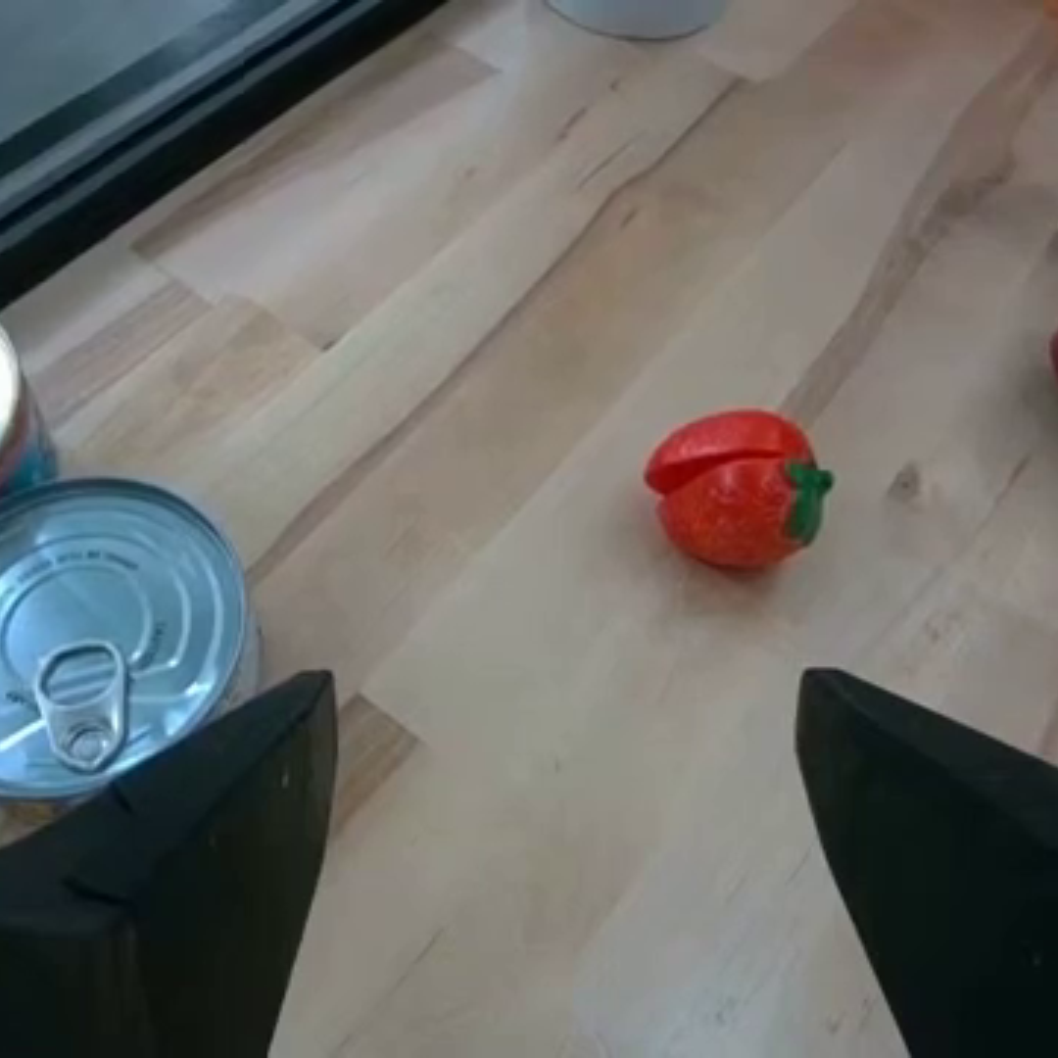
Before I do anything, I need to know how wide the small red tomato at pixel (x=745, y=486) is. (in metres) 0.044 metres
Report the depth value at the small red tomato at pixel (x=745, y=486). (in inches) 10.2 inches
